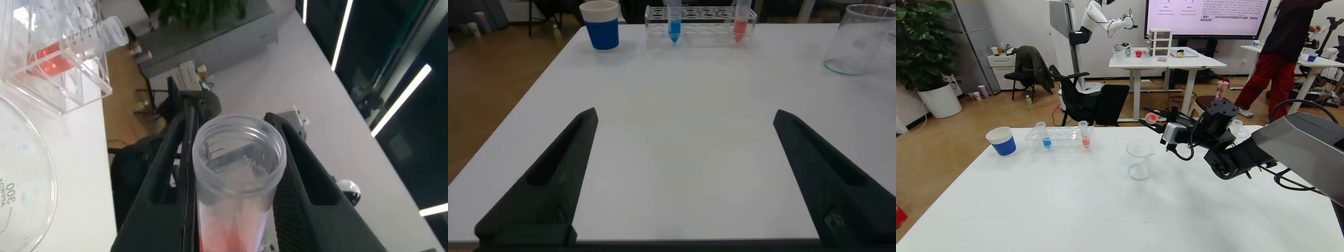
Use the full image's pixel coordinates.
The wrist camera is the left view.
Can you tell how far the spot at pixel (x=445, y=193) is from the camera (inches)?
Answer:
Close to 154.8 inches.
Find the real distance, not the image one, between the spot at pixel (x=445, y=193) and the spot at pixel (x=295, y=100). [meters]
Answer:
It comes to 2.565 meters.
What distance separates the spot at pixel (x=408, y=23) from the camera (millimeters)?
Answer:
The spot at pixel (x=408, y=23) sits about 3389 millimeters away.
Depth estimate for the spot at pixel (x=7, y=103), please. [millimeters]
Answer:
Maybe 259 millimeters.
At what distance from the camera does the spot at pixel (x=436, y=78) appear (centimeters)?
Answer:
Looks like 363.3 centimeters.
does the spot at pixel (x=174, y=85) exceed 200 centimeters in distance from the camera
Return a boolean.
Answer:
True
